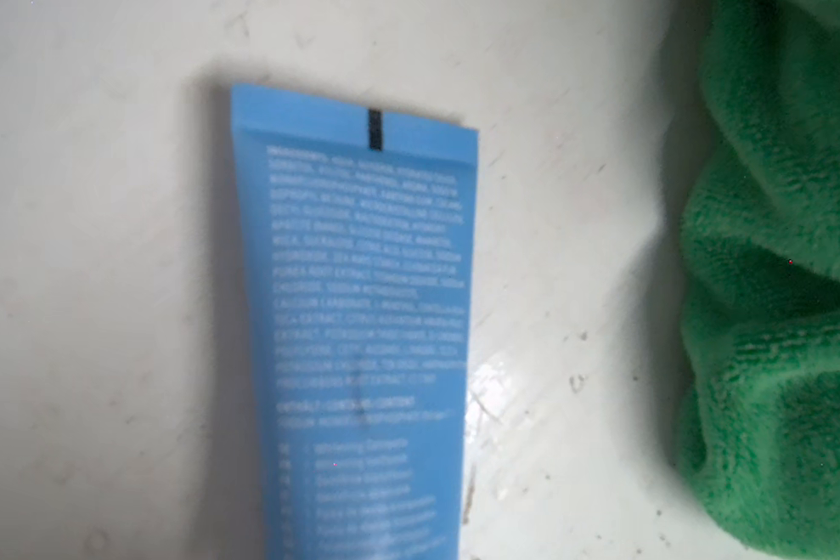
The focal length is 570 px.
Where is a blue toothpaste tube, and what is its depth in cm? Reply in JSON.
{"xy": [352, 180], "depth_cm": 9.1}
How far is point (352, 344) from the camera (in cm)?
9.2
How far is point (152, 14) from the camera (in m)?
0.085
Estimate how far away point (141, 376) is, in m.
0.089
